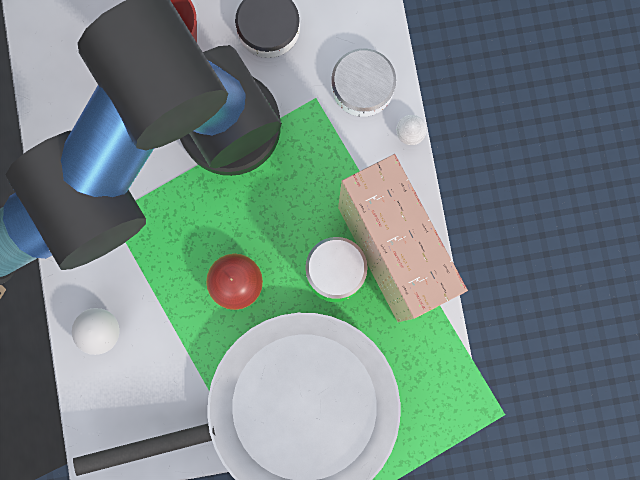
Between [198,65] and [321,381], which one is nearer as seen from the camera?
[198,65]

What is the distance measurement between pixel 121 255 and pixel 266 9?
376 mm

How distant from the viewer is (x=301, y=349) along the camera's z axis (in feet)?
3.84

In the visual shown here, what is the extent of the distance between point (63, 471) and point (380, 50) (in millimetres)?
1293

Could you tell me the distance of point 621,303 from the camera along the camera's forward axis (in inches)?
81.18

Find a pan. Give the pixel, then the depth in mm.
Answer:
[289, 406], 1162 mm

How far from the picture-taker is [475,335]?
6.740 ft

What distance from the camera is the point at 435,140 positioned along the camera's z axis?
6.902ft

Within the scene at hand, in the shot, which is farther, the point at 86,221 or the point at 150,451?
the point at 150,451

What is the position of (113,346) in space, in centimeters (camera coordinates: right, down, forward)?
(-26.3, 13.6, 115.0)

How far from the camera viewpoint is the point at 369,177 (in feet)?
3.24

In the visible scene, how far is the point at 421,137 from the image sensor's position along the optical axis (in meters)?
1.18

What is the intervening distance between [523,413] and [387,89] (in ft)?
3.62

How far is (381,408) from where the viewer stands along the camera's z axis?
3.781 ft

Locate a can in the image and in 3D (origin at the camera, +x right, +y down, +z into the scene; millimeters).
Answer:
[363,82], at (57, -205, 1178)

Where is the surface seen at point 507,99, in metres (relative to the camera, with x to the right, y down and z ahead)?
(0.439, -0.329, 2.114)

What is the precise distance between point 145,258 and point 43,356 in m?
0.71

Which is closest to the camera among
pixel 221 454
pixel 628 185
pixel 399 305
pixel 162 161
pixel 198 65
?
pixel 198 65

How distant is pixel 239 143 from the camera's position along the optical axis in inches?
42.35
